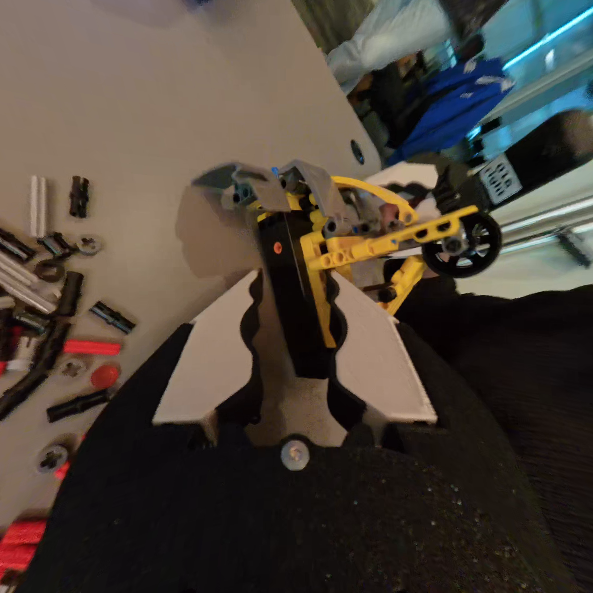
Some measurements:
(1) is the camera less than 6 cm away from the point at (309, 354)
Solution: No
(2) How far are the point at (309, 354) and the point at (513, 14) from each other, in centimetres?
Solution: 609.4 cm
(3) Is the point at (303, 116) less than 51 cm from the camera?
Solution: Yes
